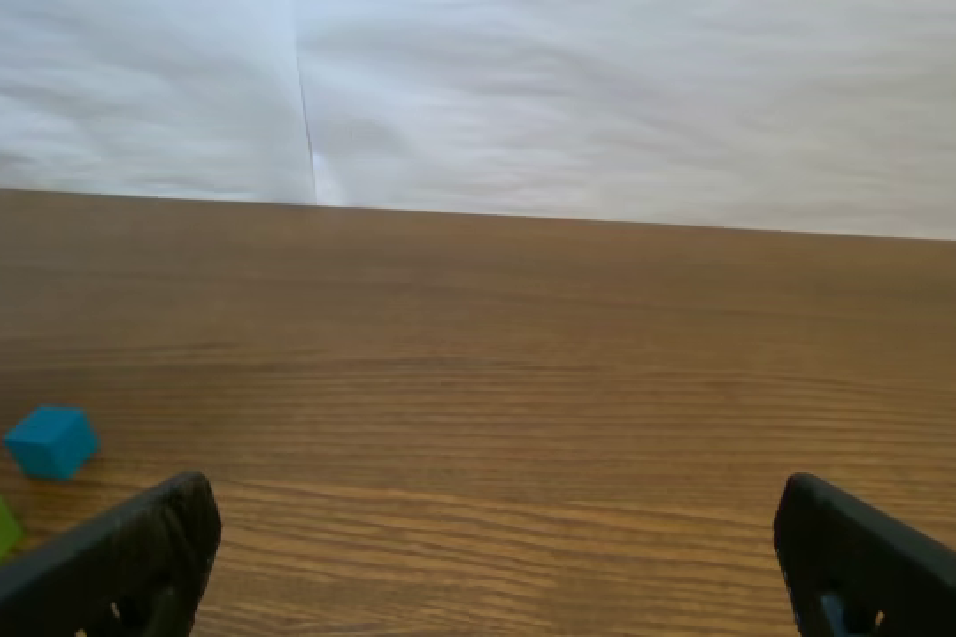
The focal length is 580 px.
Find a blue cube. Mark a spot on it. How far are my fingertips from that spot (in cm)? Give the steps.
Where the fingertips would meet: pixel (496, 502), depth ≈ 9.9 cm
Blue cube: pixel (53, 439), depth ≈ 30.4 cm
Forward = object depth - fingertip depth = 30.4 - 9.9 = 20.5 cm
Right of the fingertips ≈ -23.4 cm
Down from the fingertips ≈ 3.0 cm
Straight-line distance = √(forward² + right² + down²) = √(20.5² + (-23.4)² + 3.0²) = 31.3 cm
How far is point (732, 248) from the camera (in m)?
0.586
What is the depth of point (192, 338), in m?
0.427
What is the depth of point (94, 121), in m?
0.610
